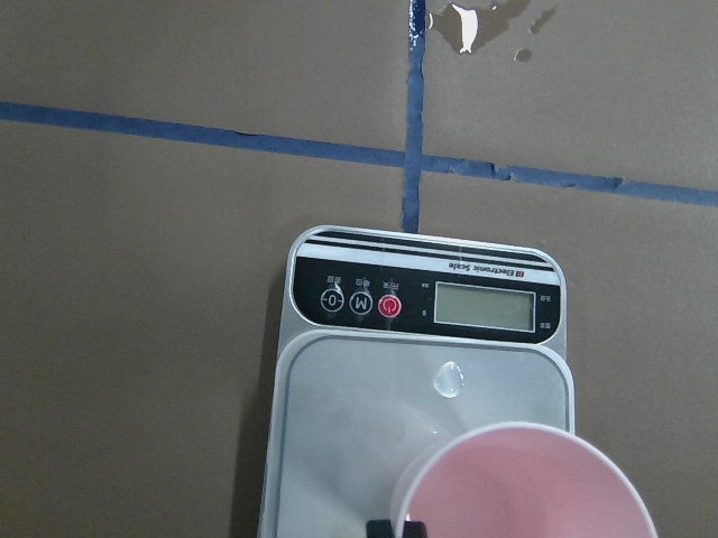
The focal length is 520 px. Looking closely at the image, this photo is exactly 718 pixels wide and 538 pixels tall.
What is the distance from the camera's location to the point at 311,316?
0.258 metres

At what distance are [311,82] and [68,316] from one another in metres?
0.182

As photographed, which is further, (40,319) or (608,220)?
(608,220)

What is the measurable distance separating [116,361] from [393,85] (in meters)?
0.216

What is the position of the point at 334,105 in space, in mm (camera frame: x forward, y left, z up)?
(302, 14, 96)

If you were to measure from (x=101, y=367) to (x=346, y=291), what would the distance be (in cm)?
12.7

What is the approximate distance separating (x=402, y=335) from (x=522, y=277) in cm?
7.7

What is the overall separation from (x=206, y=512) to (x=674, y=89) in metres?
0.377

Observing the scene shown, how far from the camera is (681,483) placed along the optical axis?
293 millimetres

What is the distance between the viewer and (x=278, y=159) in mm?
292

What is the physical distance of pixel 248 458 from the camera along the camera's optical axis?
261 mm

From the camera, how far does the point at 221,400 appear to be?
26.4 centimetres

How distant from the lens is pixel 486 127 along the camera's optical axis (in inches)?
12.36

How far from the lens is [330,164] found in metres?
0.295

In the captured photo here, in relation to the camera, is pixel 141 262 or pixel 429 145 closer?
pixel 141 262

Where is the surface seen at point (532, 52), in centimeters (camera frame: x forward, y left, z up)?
(32.8, -10.9, 13.9)

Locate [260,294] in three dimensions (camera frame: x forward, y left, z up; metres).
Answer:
(0.277, 0.052, -0.012)

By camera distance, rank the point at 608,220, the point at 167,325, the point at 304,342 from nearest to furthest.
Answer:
the point at 304,342, the point at 167,325, the point at 608,220

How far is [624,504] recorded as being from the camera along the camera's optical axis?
0.198 meters

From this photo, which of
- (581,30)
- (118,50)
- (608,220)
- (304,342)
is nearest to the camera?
(304,342)

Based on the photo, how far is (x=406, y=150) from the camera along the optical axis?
11.94 inches

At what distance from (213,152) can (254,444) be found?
0.157 m

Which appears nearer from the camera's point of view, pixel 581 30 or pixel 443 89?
pixel 443 89
